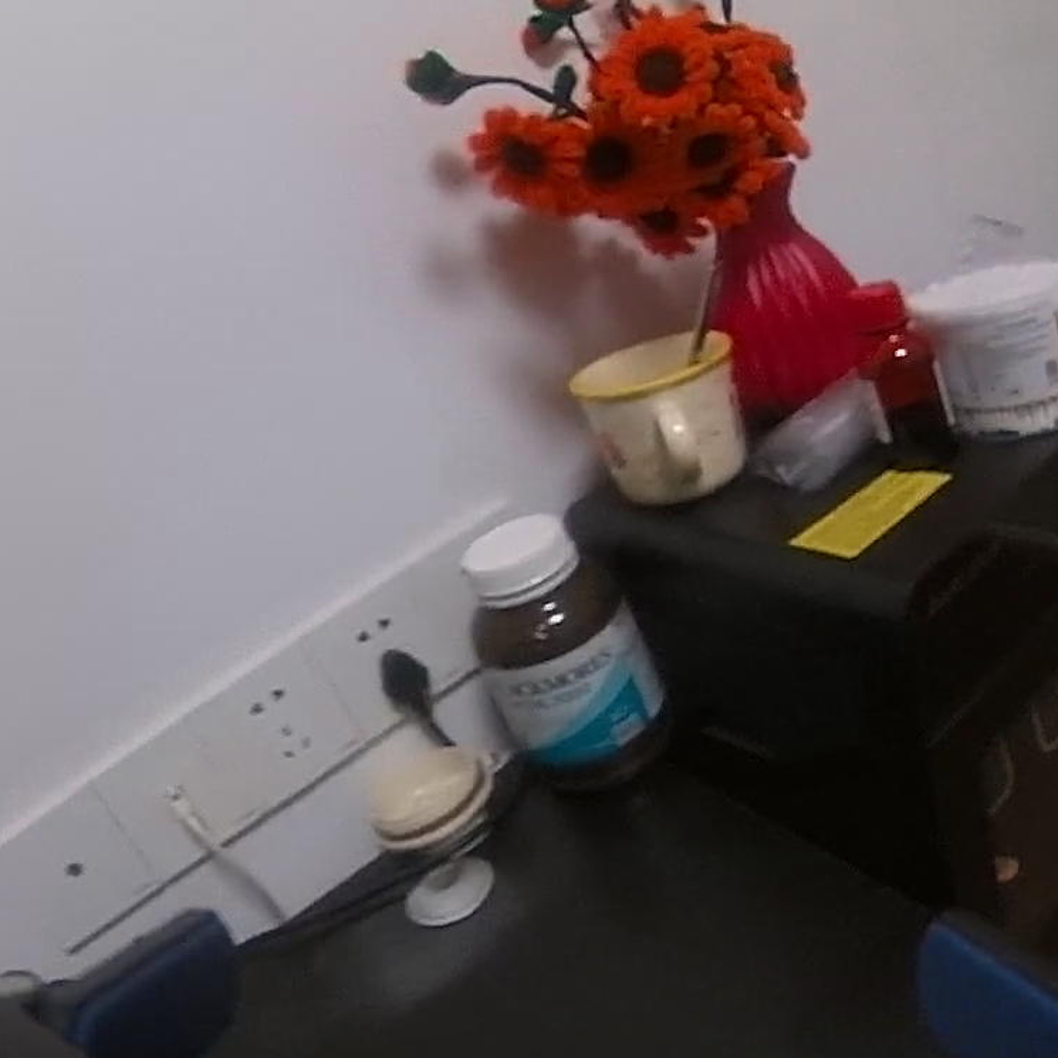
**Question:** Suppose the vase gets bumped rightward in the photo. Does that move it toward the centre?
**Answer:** No

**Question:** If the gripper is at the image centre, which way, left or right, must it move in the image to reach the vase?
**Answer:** Right

